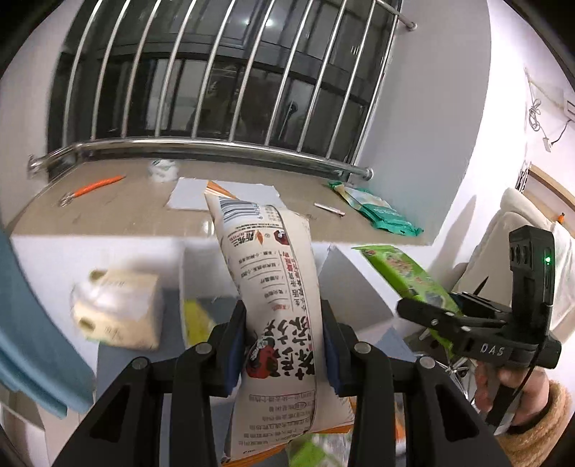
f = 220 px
[request] Compute the depth of the spot at (x=445, y=297) in camera coordinates.
a: 40 millimeters
b: 19 millimeters
c: 85 millimeters
d: 179 millimeters
[reply] d
[request] Checking: how far is the spot at (x=116, y=364) from the spot at (x=280, y=258)?
a: 314 millimeters
b: 128 millimeters
c: 200 millimeters
[reply] a
[request] Work out how much farther the spot at (x=388, y=129) lies from the camera than the spot at (x=280, y=258) does.
a: 666 millimeters
b: 460 millimeters
[reply] a
[request] depth from camera for the spot at (x=116, y=364)
a: 219 millimeters
b: 152 millimeters
[reply] a
[request] How far does the camera sit from the spot at (x=325, y=243)?
a: 228 millimeters
b: 436 millimeters
[reply] b
